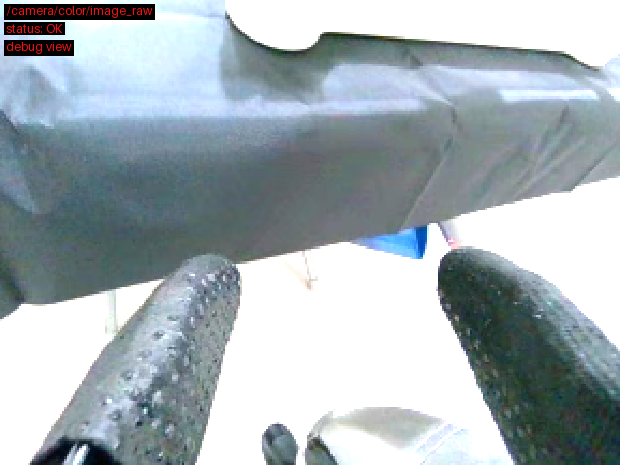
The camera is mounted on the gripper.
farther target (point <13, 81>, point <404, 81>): point <404, 81>
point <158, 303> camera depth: 0.07 m
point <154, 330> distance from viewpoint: 0.06 m
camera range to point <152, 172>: 0.19 m
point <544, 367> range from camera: 0.06 m
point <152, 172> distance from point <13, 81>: 0.06 m
